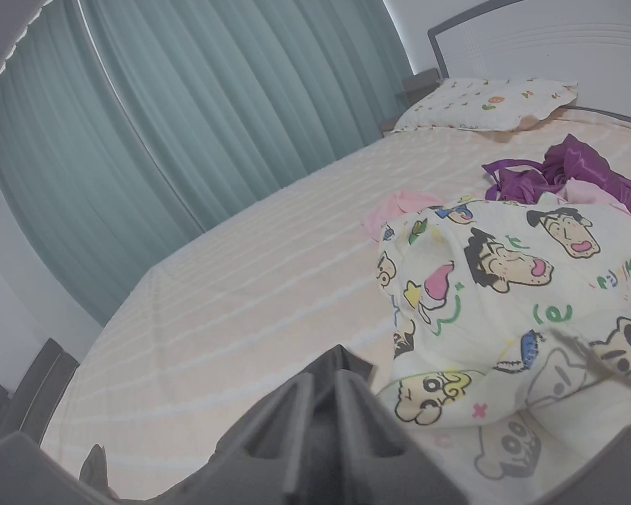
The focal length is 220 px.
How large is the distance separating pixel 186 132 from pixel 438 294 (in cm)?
149.9

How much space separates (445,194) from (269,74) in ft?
4.089

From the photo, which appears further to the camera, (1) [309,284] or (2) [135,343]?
(2) [135,343]

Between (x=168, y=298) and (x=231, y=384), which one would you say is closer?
(x=231, y=384)

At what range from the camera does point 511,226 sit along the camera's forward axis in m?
0.126

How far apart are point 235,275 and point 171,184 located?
1.162m

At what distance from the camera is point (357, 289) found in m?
0.272

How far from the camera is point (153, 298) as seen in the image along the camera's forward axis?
0.635 meters

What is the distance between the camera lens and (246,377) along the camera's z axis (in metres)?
0.231

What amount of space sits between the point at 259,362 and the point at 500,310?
0.246m

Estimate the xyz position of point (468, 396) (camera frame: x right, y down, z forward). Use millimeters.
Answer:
(69, 65, 76)

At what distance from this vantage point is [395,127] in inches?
38.00

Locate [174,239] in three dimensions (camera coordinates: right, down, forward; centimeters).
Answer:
(-98.7, -9.8, 139.5)

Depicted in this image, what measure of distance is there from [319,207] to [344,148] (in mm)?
929

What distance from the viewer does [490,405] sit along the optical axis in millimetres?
69

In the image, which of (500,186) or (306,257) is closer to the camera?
(500,186)

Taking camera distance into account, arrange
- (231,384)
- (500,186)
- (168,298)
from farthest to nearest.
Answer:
(168,298) → (500,186) → (231,384)

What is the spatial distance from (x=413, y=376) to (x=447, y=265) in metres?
0.072

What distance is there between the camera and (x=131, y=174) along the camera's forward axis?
1146 millimetres

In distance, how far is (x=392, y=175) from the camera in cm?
52.9

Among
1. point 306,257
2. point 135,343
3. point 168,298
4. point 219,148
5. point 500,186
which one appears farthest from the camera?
point 219,148

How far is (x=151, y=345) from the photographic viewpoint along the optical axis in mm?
390

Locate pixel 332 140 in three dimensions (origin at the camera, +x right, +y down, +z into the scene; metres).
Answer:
(0.101, -0.693, 1.282)
